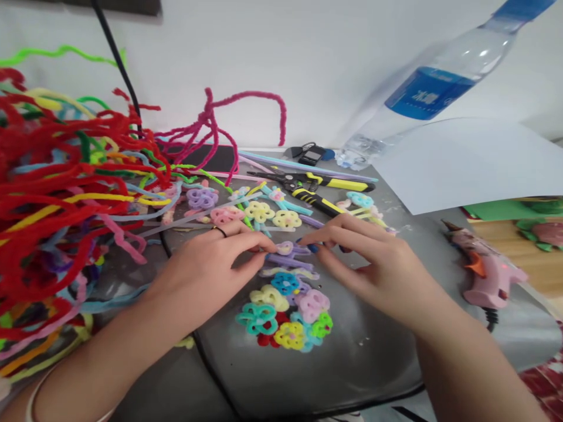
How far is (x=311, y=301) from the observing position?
0.200 m

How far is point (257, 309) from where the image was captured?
0.173m

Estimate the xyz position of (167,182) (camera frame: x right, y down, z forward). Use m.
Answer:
(-0.122, -0.041, 0.173)

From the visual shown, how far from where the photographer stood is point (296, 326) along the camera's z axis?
18.4 centimetres

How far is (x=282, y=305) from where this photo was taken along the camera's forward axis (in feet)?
0.609

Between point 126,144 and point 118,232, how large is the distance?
0.093 metres

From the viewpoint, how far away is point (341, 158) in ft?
1.230

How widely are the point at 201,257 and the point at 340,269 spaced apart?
12.4cm

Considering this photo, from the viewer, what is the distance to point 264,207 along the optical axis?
0.249m

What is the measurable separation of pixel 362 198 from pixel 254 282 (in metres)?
0.217

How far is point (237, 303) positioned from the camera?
19.0cm

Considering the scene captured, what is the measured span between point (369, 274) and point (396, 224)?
0.182 meters

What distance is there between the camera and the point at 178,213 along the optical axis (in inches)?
8.45

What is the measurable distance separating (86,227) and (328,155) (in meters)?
0.383

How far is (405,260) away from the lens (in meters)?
0.166

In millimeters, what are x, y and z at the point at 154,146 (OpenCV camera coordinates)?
(-118, -81, 147)

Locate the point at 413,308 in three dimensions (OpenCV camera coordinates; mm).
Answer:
(92, 95, 164)
